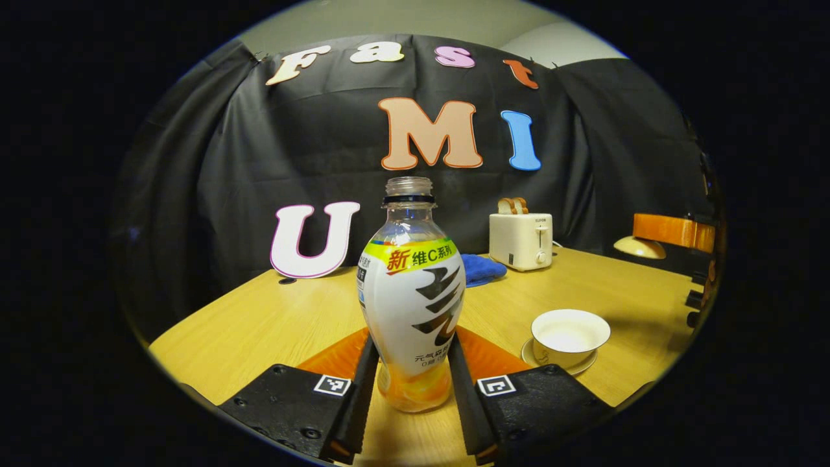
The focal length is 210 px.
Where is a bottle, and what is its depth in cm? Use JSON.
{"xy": [410, 266], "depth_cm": 8.9}
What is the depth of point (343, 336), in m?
0.25
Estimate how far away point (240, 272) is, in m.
0.55
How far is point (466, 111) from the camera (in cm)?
64.8
